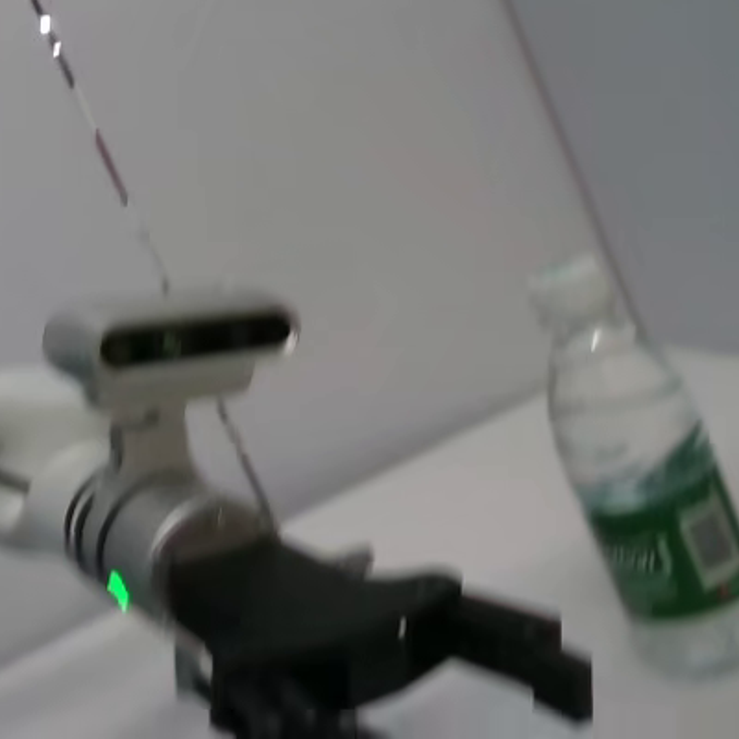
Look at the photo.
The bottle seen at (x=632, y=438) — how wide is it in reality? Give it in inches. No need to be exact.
~2in
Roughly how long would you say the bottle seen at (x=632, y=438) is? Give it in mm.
~175mm
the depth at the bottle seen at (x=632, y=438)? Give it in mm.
~440mm
